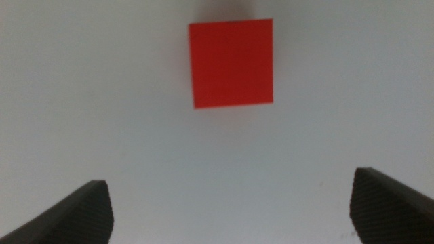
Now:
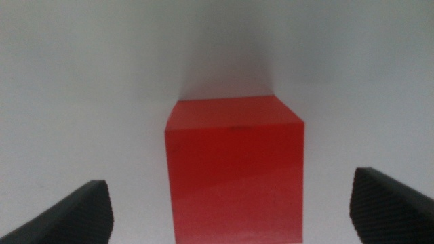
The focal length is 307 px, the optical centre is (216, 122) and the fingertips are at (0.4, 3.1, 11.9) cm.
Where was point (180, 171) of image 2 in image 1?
[197, 51]
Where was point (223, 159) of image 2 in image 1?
[224, 43]
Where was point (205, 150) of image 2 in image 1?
[213, 37]
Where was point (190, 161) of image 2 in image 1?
[204, 44]
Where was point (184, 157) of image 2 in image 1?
[200, 41]
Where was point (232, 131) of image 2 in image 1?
[229, 24]
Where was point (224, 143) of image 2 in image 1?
[225, 32]
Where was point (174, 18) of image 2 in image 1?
out of view
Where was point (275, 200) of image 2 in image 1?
[255, 76]
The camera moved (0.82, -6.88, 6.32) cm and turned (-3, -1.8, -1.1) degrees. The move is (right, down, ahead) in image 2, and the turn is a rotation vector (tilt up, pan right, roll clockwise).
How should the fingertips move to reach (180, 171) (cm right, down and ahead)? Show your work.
Same point in image 1: (197, 51)
Lens distortion: small
Corrected for the turn = (197, 51) rotated by (3, 1.8, 1.1) degrees = (208, 34)
Shift in y = 34 - 171 = -137 px
Pixels from centre = 34 - 122 = -88 px
Depth = (focal length * move down - pixels from centre * move ahead) / shift = (307 * (-6.88) - (-88) * 6.32) / (-137) = (-2112.16 - (-556.16)) / (-137) = -1556 / (-137) = 11.4 cm
Right of the camera = (x - centre x) * depth / focal length = (180 - 216) * 11.4 / 307 = -1.3 cm
Down from the camera = (y - centre y) * depth / focal length = (171 - 122) * 11.4 / 307 = 1.8 cm
From the fingertips = (right, down, depth) - fingertips = (-1.3, 1.8, 11.4) - (0.4, 3.1, 11.9) = (-1.7, -1.3, -0.5) cm
If I closed now, would that point be between the fingertips? maybe
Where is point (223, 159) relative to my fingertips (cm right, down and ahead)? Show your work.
Same point in image 1: (224, 43)
Lens distortion: small
Corrected for the turn = (224, 43) rotated by (3, 1.8, 1.1) degrees = (236, 26)
Shift in y = 26 - 159 = -133 px
Pixels from centre = 26 - 122 = -96 px
Depth = (focal length * move down - pixels from centre * move ahead) / shift = (307 * (-6.88) - (-96) * 6.32) / (-133) = (-2112.16 - (-606.72)) / (-133) = -1505.44 / (-133) = 11.3 cm
Right of the camera = (x - centre x) * depth / focal length = (223 - 216) * 11.3 / 307 = 0.3 cm
Down from the camera = (y - centre y) * depth / focal length = (159 - 122) * 11.3 / 307 = 1.4 cm
From the fingertips = (right, down, depth) - fingertips = (0.3, 1.4, 11.3) - (0.4, 3.1, 11.9) = (-0.1, -1.7, -0.6) cm
If I closed now, would that point be between the fingertips? no
